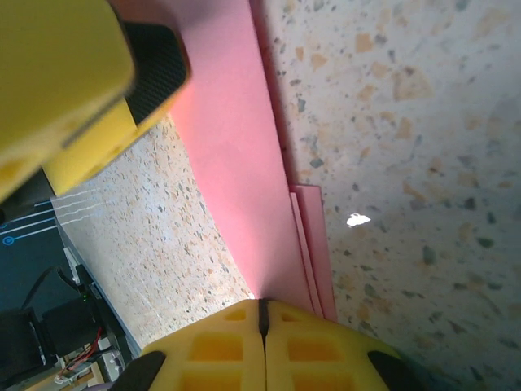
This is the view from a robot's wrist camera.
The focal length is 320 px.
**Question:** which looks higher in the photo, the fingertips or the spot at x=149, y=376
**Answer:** The fingertips

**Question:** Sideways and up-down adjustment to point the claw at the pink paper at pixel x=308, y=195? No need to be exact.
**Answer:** Right by 9 mm / up by 42 mm

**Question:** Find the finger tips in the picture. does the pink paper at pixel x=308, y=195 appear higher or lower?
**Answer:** Higher

